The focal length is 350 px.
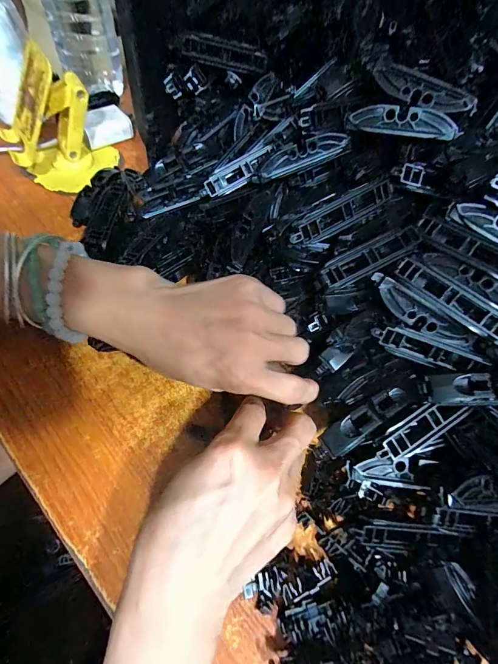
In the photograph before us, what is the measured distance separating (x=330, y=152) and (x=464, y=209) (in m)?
0.108

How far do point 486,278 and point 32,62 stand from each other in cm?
40.5

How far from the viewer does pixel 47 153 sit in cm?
37.9

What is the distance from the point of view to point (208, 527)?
0.525ft

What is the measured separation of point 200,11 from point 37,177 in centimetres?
22.1

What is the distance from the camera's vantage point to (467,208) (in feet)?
0.768

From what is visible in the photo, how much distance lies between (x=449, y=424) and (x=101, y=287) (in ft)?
0.751

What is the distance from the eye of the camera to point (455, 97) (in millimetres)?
245

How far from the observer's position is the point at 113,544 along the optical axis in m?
0.209

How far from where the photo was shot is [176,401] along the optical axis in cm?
25.8

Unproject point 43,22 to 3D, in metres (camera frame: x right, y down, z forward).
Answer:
(-0.352, -0.532, 0.595)

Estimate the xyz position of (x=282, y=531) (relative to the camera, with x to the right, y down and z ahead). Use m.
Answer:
(0.017, 0.102, 0.177)

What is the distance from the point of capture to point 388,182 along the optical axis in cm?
23.5

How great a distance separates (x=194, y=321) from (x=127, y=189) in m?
0.190

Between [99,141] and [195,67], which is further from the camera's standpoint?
[99,141]

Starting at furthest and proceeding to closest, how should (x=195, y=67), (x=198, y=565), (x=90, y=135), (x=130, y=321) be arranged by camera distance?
(x=90, y=135) → (x=195, y=67) → (x=130, y=321) → (x=198, y=565)

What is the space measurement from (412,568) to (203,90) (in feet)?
1.340

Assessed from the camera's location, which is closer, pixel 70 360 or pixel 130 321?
pixel 130 321

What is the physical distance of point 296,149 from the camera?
0.270 metres

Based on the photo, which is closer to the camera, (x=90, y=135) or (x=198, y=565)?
(x=198, y=565)

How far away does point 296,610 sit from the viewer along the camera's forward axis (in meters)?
0.191

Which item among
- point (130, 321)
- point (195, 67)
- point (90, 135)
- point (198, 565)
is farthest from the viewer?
point (90, 135)

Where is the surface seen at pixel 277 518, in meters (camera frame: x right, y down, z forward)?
(0.014, 0.091, 0.170)
